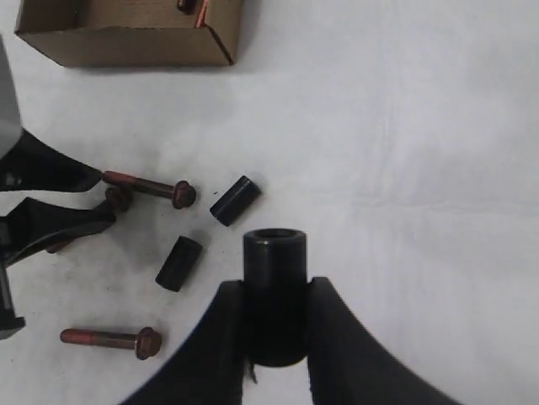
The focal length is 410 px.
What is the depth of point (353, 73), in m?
0.277
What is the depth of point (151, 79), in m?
0.311
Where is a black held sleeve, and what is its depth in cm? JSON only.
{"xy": [275, 288], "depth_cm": 10.5}
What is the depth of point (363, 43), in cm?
28.1
